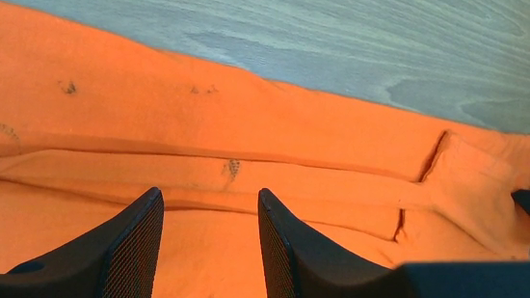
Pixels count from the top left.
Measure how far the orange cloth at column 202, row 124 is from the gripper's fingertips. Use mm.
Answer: 118 mm
